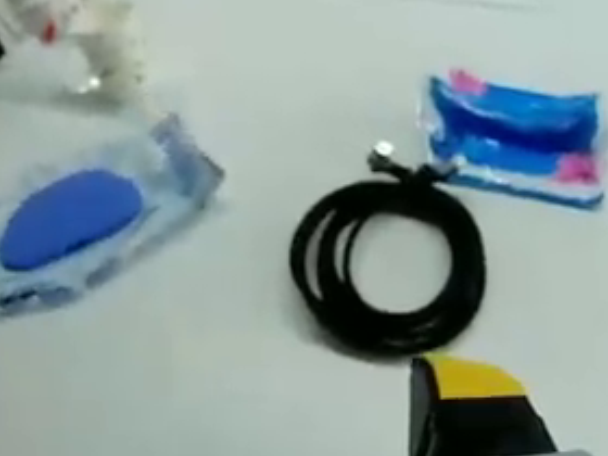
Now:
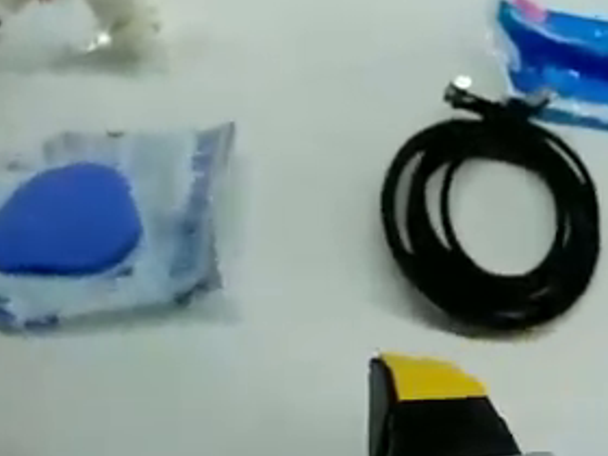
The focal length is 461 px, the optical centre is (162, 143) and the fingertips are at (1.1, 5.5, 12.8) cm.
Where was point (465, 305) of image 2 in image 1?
[358, 334]
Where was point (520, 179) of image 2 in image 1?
[423, 233]
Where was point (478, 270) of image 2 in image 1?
[369, 307]
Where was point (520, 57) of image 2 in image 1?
[444, 128]
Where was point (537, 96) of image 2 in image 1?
[448, 165]
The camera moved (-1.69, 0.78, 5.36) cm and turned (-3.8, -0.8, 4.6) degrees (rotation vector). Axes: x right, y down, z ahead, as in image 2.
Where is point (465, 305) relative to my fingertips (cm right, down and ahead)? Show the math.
Same point in image 1: (358, 334)
Lens distortion: too large to triangulate
Depth ≈ 13.8 cm
Right of the camera ≈ 11.3 cm
Down from the camera ≈ 6.1 cm
Offset = (right, down, depth) - fingertips = (11.3, 6.1, 13.8) - (1.1, 5.5, 12.8) = (10.2, 0.6, 1.0) cm
If I closed now, would that point be between the fingertips? no
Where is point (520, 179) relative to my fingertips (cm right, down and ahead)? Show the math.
Same point in image 1: (423, 233)
Lens distortion: too large to triangulate
Depth ≈ 16.8 cm
Right of the camera ≈ 16.7 cm
Down from the camera ≈ 1.7 cm
Offset = (right, down, depth) - fingertips = (16.7, 1.7, 16.8) - (1.1, 5.5, 12.8) = (15.6, -3.8, 4.0) cm
If I closed now, would that point be between the fingertips? no
